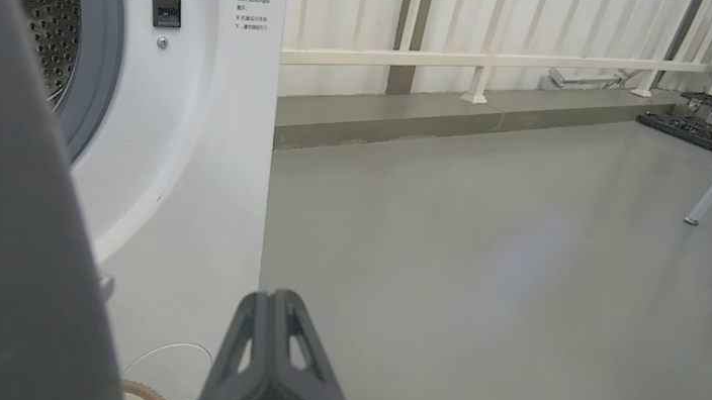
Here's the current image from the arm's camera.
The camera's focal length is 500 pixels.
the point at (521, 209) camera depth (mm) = 1250
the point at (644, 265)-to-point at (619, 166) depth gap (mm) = 532
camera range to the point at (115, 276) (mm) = 422
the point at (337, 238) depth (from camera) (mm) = 989
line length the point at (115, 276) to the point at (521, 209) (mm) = 1022
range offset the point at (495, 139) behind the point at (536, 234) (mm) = 532
